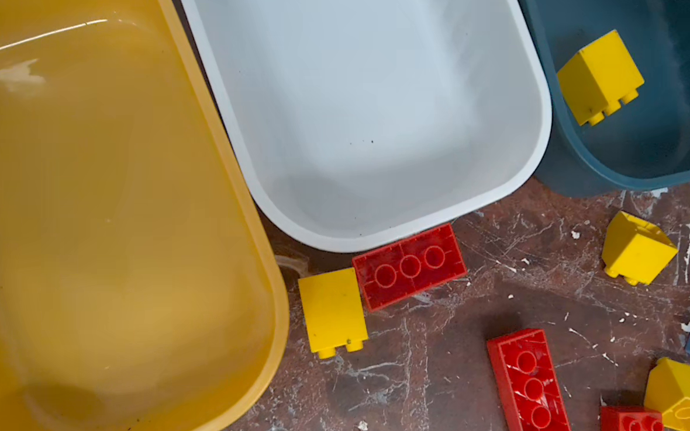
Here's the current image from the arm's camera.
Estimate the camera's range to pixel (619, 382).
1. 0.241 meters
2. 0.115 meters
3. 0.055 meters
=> 1
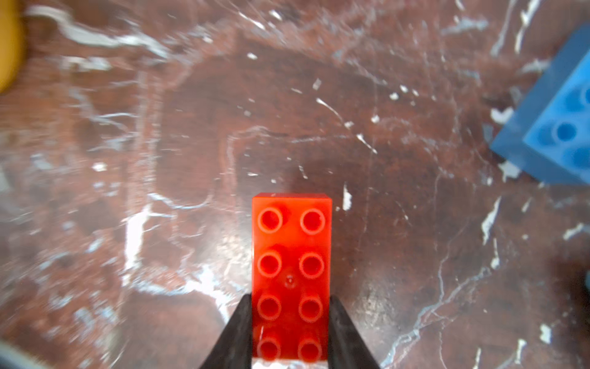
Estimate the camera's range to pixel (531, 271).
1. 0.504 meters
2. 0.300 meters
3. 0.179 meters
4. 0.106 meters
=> 4
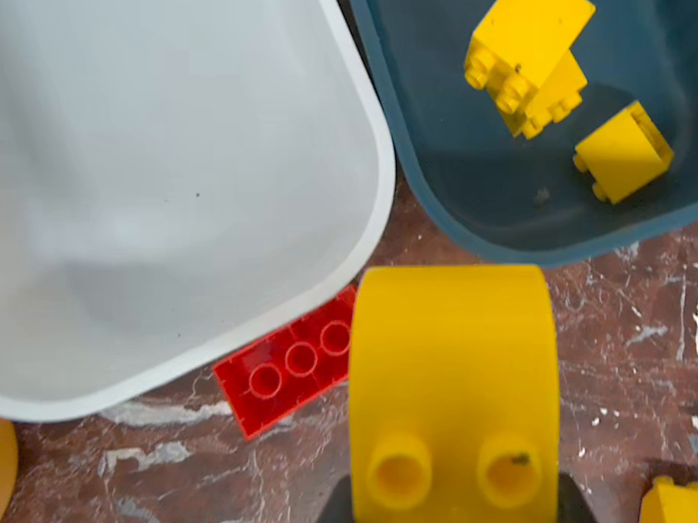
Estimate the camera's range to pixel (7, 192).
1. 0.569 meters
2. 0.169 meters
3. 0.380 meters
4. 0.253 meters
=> 4
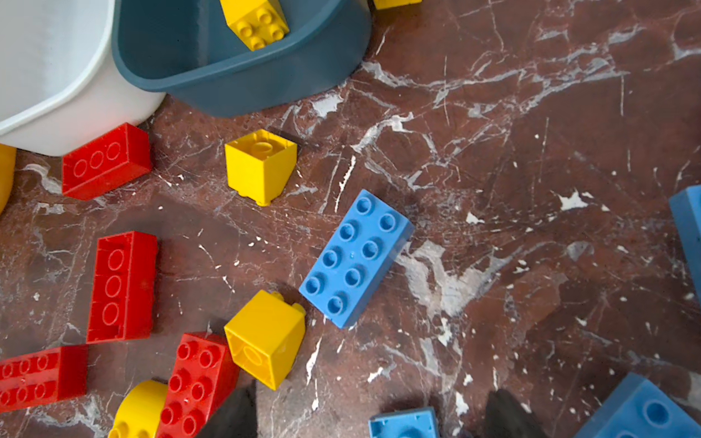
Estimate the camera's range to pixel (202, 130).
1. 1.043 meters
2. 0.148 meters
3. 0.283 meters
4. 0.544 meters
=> 3
